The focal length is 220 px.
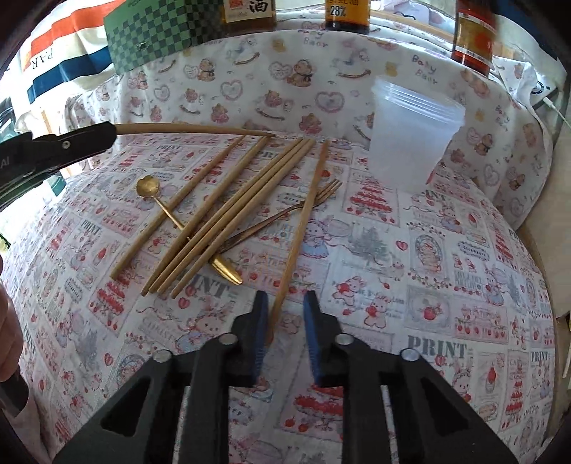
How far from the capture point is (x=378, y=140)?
185 mm

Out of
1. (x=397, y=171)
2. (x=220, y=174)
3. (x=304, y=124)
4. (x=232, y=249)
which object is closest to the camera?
(x=232, y=249)

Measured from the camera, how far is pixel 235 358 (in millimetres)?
71

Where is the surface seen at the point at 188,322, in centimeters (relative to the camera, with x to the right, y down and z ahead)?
(-6.2, 5.3, 12.4)

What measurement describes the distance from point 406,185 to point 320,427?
216 millimetres

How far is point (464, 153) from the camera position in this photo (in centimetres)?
20.6

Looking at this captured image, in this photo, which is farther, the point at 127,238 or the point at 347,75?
the point at 347,75

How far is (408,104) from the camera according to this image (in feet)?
0.417

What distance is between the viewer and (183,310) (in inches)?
5.07

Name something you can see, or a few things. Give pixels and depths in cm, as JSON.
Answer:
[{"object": "translucent plastic cup", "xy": [414, 139], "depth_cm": 15.0}, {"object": "gold spoon", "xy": [150, 186], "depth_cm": 19.4}, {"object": "gold fork", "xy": [274, 218], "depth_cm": 17.4}]

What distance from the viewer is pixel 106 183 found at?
23.3 centimetres

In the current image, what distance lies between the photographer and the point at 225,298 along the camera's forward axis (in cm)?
13.5

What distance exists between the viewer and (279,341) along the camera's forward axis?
0.386ft

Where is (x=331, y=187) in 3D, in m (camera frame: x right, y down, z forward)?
(0.041, -0.048, 0.191)

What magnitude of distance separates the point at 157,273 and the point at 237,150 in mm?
177

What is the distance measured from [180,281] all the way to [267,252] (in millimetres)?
66

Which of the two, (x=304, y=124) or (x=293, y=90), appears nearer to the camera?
(x=293, y=90)

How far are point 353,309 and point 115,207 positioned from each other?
0.868ft
